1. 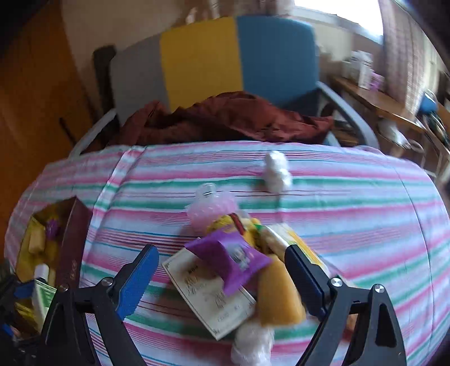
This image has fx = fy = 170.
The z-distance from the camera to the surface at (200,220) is 212 mm.
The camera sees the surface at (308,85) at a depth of 611 mm.
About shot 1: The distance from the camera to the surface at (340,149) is 310 mm.
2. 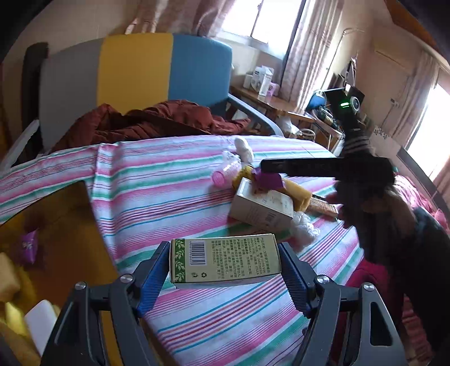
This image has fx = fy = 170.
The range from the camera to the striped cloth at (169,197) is 285 mm.
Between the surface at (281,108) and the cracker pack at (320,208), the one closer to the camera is the cracker pack at (320,208).
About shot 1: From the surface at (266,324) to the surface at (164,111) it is 577 mm.
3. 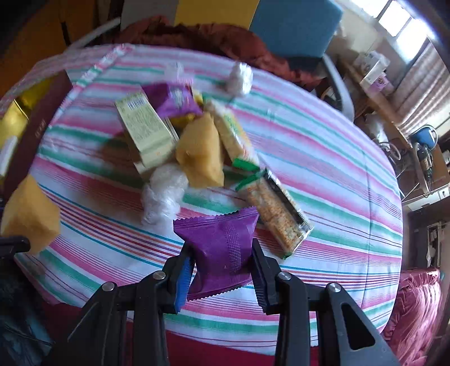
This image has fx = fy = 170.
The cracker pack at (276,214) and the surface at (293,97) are 272 mm apart.
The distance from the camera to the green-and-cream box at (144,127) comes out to 126 mm.
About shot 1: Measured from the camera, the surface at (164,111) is 486 mm away.
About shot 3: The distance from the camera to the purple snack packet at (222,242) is 100 mm.
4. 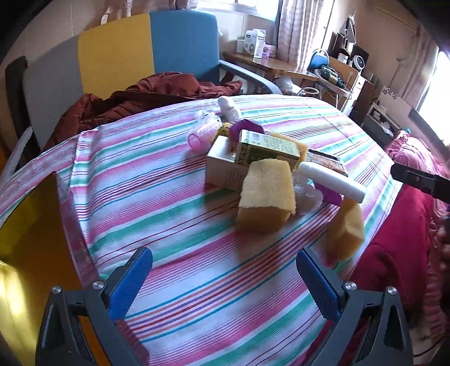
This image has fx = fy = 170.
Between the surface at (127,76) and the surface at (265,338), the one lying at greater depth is the surface at (127,76).
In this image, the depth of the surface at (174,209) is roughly 215 mm.
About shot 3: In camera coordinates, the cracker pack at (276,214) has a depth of 195 mm.
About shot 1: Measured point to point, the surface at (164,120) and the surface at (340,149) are 499 mm apart.
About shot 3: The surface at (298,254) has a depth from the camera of 202 mm.
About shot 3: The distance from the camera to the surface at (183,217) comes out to 191 mm.
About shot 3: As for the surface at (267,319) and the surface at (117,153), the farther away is the surface at (117,153).
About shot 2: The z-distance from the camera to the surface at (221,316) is 171 mm.
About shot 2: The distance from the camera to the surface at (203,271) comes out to 92 mm.
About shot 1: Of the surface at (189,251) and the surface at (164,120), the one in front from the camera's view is the surface at (189,251).
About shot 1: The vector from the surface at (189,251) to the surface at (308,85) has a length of 856 mm.
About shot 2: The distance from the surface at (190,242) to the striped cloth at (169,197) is 199 mm.
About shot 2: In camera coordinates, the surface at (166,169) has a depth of 332 mm.
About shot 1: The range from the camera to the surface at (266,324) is 112 mm.
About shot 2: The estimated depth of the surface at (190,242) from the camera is 102 mm.
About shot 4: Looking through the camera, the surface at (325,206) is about 243 mm away.
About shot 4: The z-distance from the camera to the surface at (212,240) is 197 mm.
